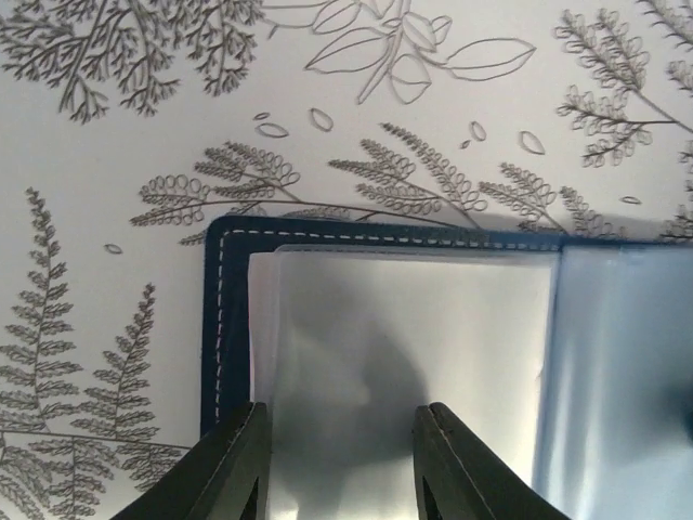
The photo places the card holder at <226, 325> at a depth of 9.7 cm.
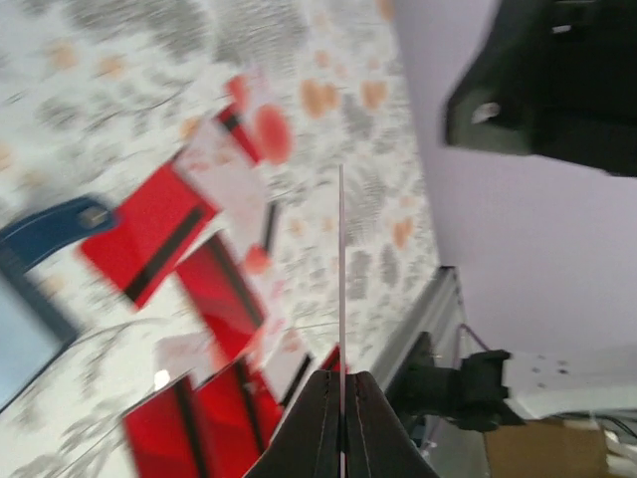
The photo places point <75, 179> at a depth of 24.0 cm.
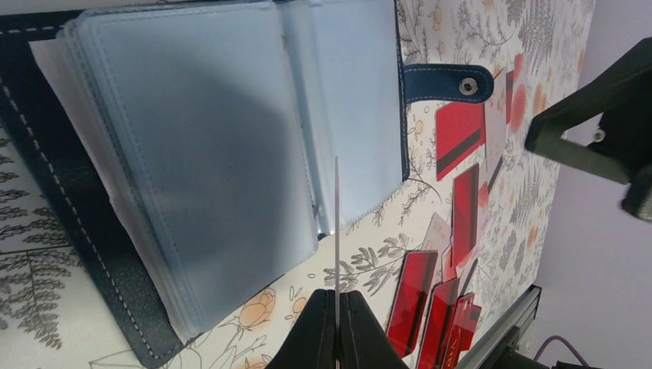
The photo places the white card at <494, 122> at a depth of 32.4 cm.
